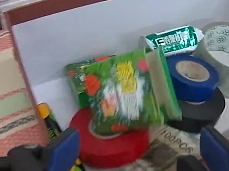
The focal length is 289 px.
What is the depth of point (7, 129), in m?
0.264
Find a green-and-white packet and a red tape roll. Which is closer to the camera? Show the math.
Green-and-white packet: pixel (177, 38), depth ≈ 30.0 cm
Red tape roll: pixel (107, 147), depth ≈ 23.0 cm
Comparison: 23.0 < 30.0
Closer to the camera: red tape roll
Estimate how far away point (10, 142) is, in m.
0.254
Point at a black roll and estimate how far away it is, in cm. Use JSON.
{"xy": [204, 113], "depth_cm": 26.2}
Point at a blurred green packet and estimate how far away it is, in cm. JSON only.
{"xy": [123, 95], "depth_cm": 23.1}
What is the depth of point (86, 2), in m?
0.266
